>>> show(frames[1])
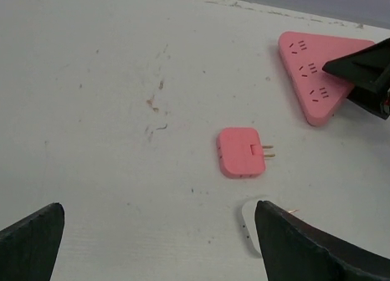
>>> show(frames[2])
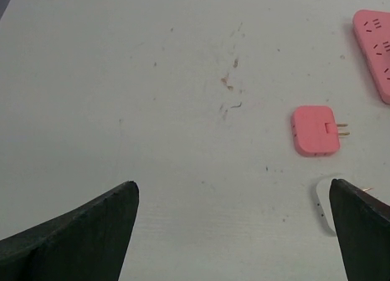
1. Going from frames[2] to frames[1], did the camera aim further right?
yes
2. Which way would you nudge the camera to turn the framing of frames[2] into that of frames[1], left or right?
right
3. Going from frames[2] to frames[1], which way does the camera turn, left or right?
right
